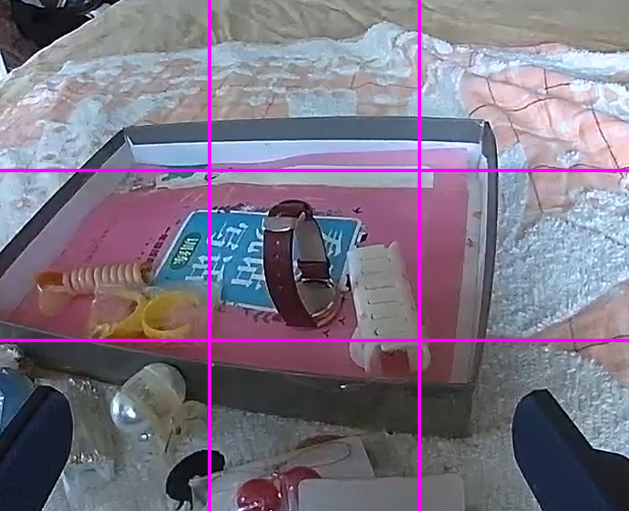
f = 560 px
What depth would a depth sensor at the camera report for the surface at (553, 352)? 10.0 inches.
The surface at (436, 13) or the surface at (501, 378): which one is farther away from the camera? The surface at (436, 13).
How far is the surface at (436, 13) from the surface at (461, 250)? 20.5 inches.
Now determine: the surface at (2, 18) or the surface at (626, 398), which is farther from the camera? The surface at (2, 18).
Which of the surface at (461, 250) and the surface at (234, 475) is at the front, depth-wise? The surface at (234, 475).
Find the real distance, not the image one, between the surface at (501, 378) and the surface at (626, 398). 2.4 inches.
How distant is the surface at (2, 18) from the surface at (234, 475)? 72.6 inches.
